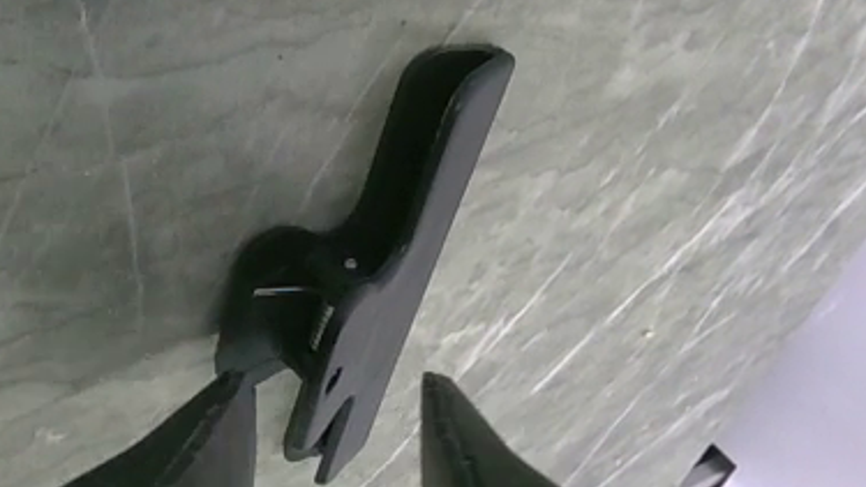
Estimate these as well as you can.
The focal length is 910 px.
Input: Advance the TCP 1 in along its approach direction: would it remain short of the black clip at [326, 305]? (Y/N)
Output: N
